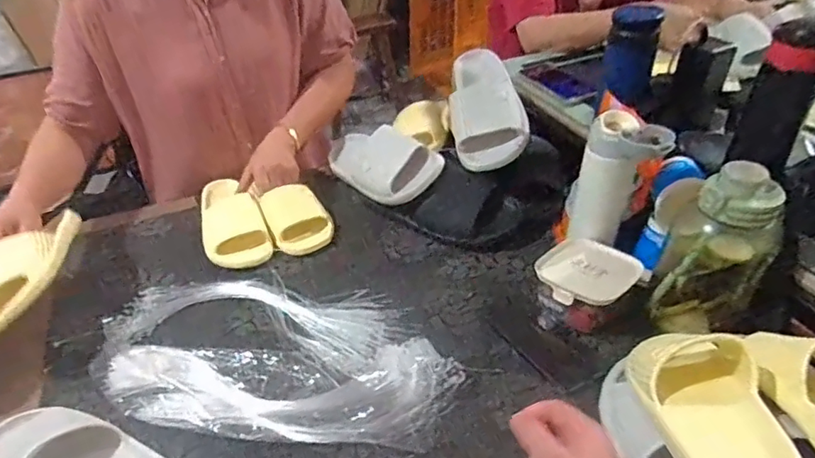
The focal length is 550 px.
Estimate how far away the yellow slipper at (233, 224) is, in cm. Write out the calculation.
Opposite edges: (234, 180), (234, 269)
True span across the view ≈ 14.9 cm
Apparent span = 269 - 180 = 89 px
Distance from the camera = focal length * true span / apparent span = 550 * 14.9 / 89 = 92.1 cm
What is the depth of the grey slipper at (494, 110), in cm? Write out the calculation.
Opposite edges: (471, 49), (499, 168)
True span across the view ≈ 19.9 cm
Apparent span = sqrt((499 - 471)^2 + (168 - 49)^2) = 122 px
Distance from the camera = focal length * true span / apparent span = 550 * 19.9 / 122 = 89.7 cm
